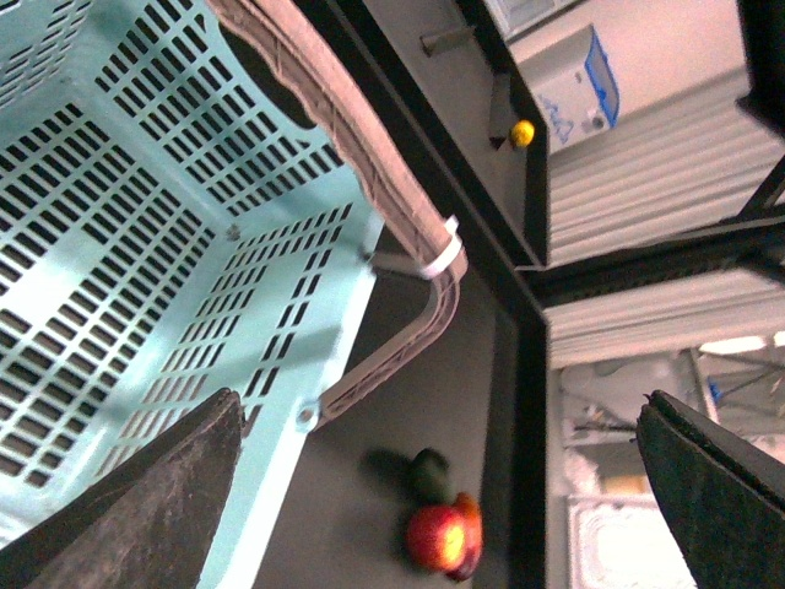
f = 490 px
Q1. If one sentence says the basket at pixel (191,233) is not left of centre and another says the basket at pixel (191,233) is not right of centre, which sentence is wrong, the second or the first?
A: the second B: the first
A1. B

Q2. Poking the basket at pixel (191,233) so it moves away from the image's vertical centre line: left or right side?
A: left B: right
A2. B

